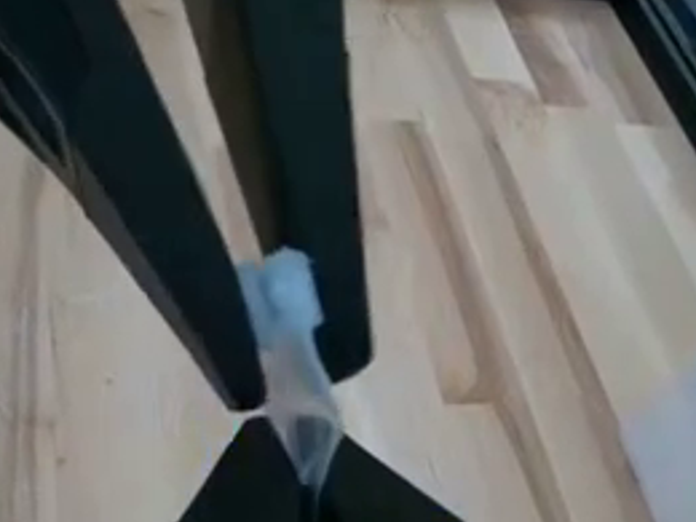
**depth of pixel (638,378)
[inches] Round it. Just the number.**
18

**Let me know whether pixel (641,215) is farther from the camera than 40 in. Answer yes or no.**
no

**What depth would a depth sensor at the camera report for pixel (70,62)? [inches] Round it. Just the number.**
4

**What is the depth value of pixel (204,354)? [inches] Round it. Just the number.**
4

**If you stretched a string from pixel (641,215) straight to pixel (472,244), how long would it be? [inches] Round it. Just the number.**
5

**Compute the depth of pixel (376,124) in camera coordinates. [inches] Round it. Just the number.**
20

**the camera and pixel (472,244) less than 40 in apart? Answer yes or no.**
yes

